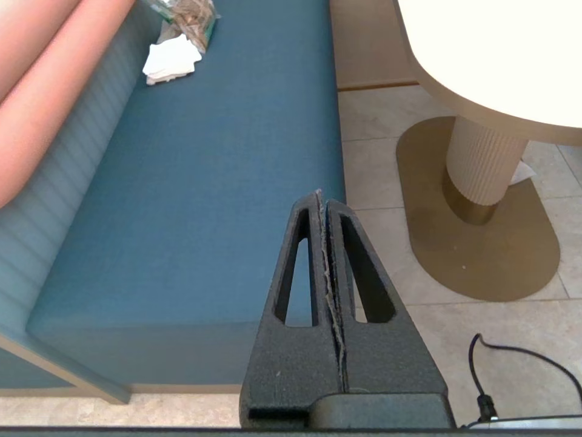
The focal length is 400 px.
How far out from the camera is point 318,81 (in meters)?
0.96

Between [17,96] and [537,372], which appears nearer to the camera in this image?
[17,96]

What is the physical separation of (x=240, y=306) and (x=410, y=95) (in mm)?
1365

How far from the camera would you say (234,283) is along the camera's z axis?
0.65 metres

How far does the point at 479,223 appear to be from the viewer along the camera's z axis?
1244 mm

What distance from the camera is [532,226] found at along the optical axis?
1.23 m

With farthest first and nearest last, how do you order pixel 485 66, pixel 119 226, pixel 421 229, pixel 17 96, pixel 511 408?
pixel 421 229, pixel 511 408, pixel 119 226, pixel 17 96, pixel 485 66

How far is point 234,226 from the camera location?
72.1 centimetres

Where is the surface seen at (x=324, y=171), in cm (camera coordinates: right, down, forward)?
(6.4, -9.1, 76.7)

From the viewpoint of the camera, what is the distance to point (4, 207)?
64.1cm

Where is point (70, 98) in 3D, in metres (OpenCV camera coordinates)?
(-0.401, -0.219, 0.711)

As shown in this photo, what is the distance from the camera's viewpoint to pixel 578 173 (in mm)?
1340

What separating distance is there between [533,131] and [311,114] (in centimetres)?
57.1

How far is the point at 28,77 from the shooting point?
25.45 inches

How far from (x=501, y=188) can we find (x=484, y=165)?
0.12 metres

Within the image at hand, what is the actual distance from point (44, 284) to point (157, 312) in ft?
0.80

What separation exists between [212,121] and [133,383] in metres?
0.64

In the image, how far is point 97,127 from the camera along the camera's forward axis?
890 mm

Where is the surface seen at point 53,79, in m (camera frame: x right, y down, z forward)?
(-0.415, -0.243, 0.682)

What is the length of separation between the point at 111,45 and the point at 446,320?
3.686 ft

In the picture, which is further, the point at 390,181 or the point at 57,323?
the point at 390,181

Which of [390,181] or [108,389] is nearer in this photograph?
[108,389]

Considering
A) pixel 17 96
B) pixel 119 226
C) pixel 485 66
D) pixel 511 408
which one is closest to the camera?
pixel 485 66
